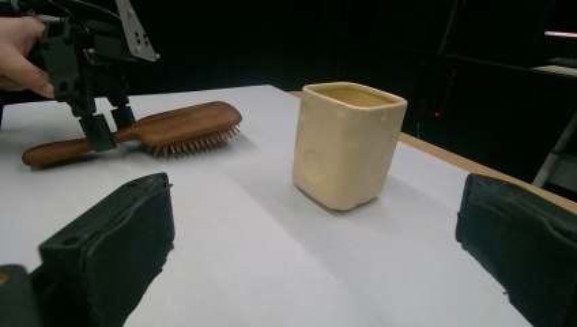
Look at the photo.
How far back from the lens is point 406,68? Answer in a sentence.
The range from the camera to point 406,68 is 147.9 cm.
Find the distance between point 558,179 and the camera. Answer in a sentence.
The photo places point 558,179 at a depth of 134.7 cm.
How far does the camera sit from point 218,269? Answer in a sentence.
From where the picture was taken, point 218,269 is about 22.1 cm away.
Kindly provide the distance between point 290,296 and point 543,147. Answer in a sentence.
The real-world distance between point 290,296 and point 543,147 is approximately 171.0 cm.
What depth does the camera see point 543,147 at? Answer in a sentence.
The estimated depth of point 543,147 from the camera is 139.7 cm.
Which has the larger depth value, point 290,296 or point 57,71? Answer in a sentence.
Given point 290,296 and point 57,71, the farther one from the lens is point 57,71.
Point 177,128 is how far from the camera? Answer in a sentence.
The camera's distance to point 177,128 comes out to 35.7 cm.
